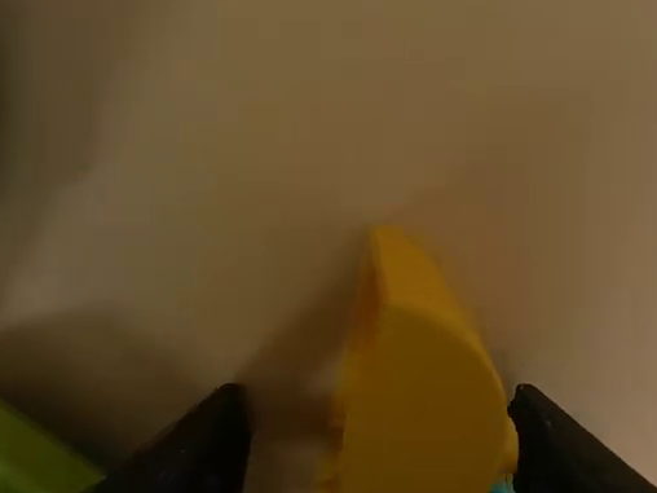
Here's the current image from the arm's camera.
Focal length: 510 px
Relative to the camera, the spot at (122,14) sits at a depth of 8 cm.
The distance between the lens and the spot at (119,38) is 8 cm.
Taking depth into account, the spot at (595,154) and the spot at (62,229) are 9 cm apart.
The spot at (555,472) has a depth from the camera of 7 cm.
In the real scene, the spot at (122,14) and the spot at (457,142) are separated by 6 cm, point to point.
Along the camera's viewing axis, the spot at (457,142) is 8 cm out.
